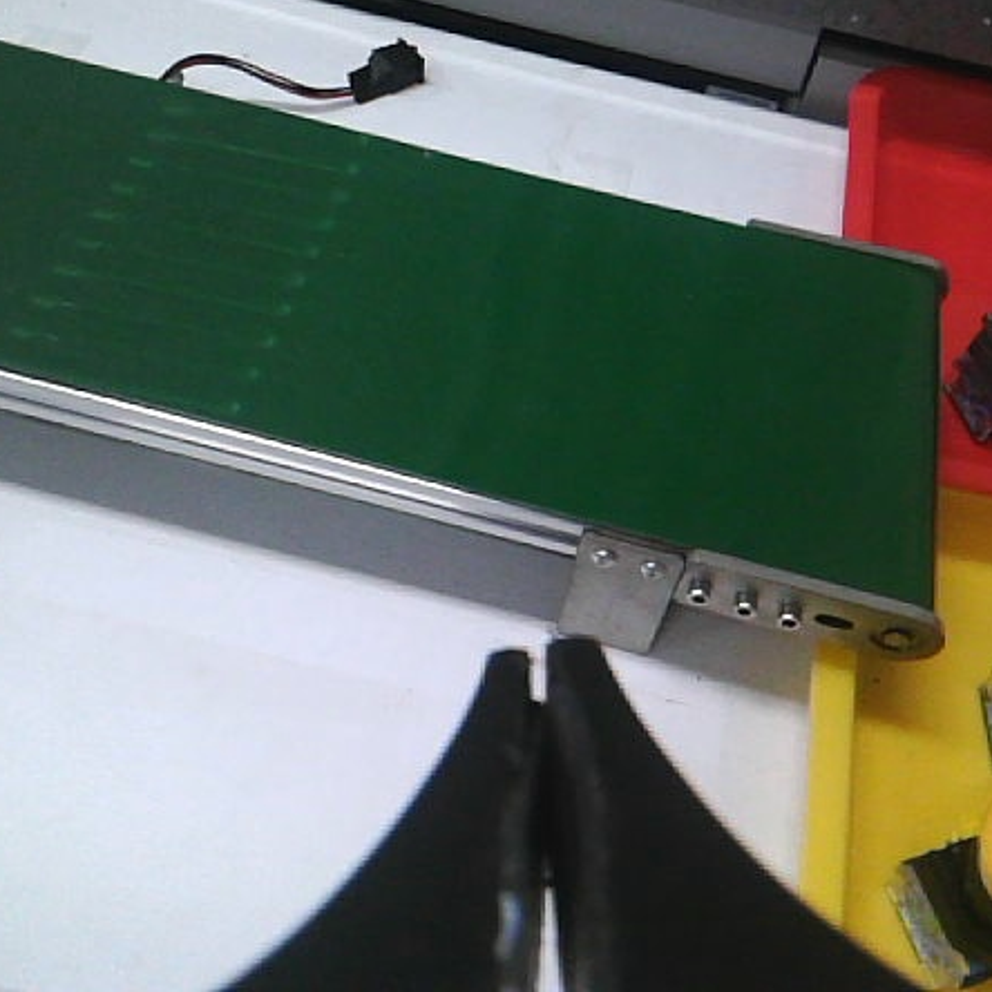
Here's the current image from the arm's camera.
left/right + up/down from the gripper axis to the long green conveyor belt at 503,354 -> 1.2 cm to the left, then 3.7 cm down
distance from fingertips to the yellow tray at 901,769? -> approx. 29.8 cm
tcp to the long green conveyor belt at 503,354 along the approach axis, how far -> approx. 26.6 cm
